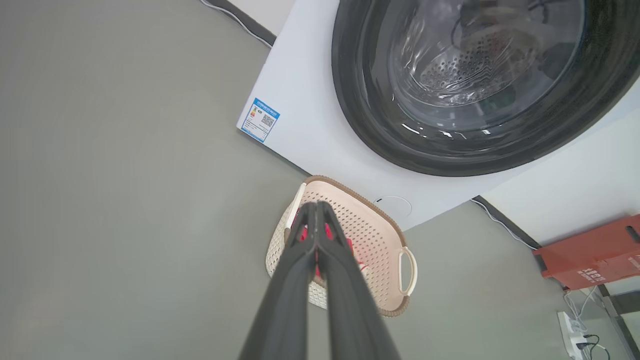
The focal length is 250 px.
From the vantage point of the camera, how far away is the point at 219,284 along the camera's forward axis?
491 millimetres

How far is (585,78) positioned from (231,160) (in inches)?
30.71

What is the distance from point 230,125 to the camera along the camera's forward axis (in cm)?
74.9

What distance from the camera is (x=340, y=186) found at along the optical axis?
1.945 ft

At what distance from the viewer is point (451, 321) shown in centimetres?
81.6

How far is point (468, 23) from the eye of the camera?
44.4 cm

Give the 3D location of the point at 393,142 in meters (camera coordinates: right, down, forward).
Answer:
(0.172, -0.115, 0.580)

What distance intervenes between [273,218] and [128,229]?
1.013 feet

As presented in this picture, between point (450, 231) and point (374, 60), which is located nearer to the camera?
point (374, 60)

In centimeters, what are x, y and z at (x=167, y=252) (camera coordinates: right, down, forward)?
(-30.0, 12.1, 46.9)

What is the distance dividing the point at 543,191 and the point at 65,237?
6.550 feet

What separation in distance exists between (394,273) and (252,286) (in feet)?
1.086

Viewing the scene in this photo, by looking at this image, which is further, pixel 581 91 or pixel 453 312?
pixel 453 312

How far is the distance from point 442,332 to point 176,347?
76.1cm

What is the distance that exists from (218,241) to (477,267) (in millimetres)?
1128

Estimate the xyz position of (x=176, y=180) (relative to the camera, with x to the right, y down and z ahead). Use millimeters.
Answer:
(-338, -24, 565)

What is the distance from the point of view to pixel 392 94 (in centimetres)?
53.3

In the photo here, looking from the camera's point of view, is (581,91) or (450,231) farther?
(450,231)

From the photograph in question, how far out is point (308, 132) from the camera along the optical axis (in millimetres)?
663

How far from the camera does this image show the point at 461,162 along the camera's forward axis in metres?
0.582

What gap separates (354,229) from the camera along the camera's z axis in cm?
66.0
